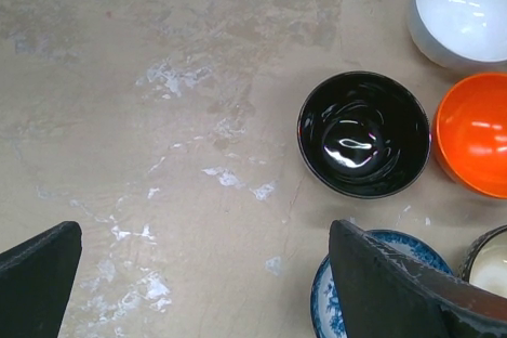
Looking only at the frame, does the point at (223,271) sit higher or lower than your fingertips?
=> lower
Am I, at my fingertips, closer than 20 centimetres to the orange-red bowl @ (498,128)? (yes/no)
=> no
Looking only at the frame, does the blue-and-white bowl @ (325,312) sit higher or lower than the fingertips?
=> lower
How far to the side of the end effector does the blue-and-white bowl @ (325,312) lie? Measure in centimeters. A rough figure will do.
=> 9 centimetres right
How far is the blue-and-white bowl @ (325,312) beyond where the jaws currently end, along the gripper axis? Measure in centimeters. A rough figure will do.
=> 6 centimetres
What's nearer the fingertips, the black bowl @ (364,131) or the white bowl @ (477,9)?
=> the black bowl
